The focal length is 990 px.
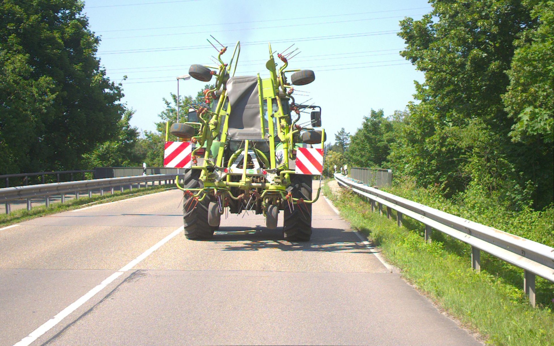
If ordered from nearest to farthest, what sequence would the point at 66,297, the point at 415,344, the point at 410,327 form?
the point at 415,344 < the point at 410,327 < the point at 66,297

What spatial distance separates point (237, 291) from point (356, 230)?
9.92m

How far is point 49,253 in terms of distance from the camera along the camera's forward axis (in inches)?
599

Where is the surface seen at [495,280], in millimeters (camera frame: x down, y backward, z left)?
(1284, -11491, -2557)

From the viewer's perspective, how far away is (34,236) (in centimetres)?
1857

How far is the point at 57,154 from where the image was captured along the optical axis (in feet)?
153

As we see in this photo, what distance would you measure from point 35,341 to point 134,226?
1326cm

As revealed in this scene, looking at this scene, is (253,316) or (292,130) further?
(292,130)

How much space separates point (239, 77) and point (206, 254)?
10.7 ft

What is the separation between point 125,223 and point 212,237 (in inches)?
203

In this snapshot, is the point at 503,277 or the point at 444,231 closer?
the point at 503,277

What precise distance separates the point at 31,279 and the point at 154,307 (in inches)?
108

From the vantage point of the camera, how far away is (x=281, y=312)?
9.83m

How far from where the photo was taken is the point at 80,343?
8.16 m

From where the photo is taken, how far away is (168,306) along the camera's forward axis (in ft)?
33.0

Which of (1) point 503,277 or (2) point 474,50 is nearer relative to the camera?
(1) point 503,277

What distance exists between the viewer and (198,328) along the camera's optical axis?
346 inches

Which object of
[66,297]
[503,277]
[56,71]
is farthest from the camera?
[56,71]

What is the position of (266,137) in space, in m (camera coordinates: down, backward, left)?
(-0.49, -15.02, 0.13)

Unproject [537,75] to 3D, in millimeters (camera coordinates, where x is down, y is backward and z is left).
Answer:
(-1832, -19331, -5126)

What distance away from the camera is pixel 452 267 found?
1290 cm

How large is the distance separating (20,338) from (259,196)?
9.43m

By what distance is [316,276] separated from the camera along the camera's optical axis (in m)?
12.9
